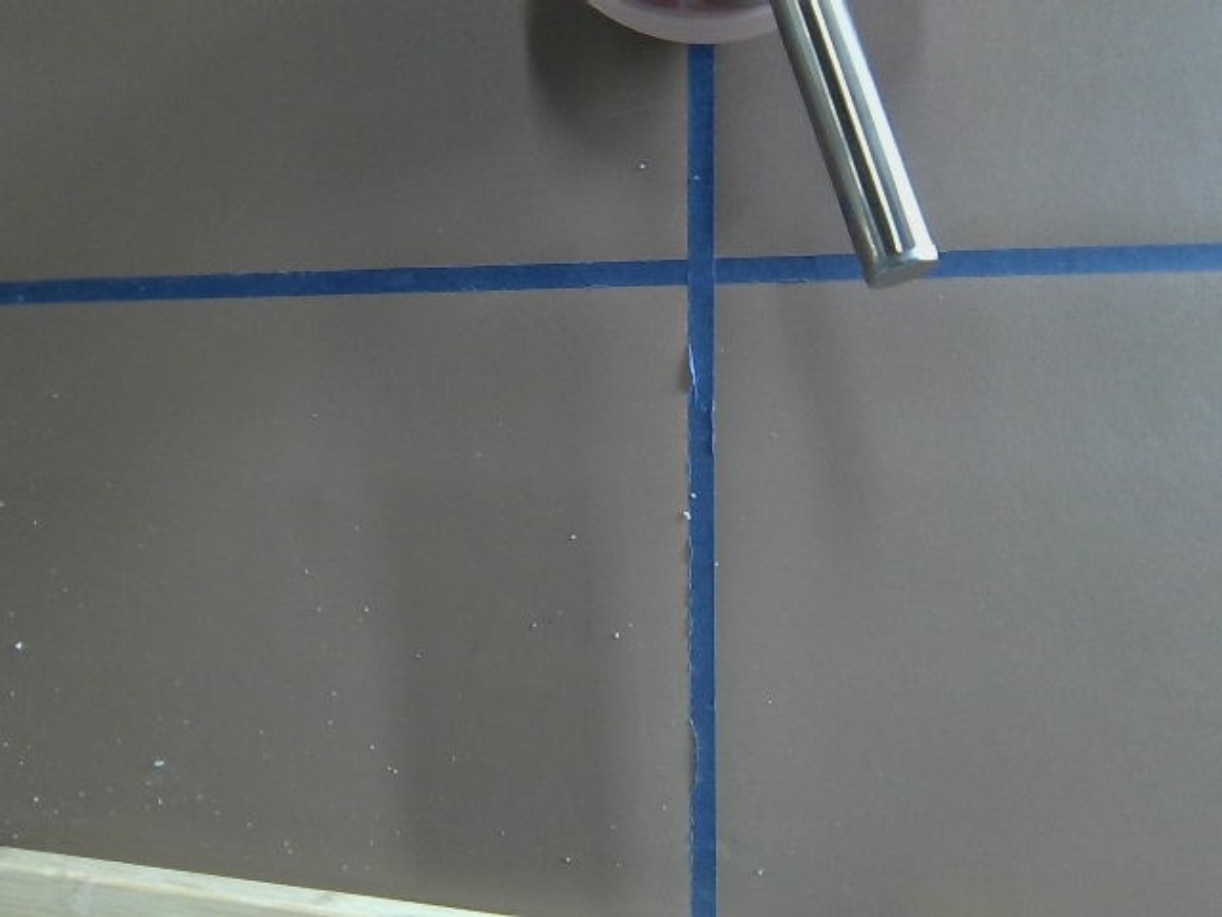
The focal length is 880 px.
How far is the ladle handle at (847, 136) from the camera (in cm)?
22.3
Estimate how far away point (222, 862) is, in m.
0.376
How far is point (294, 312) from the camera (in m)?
0.363
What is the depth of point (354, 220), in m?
0.358
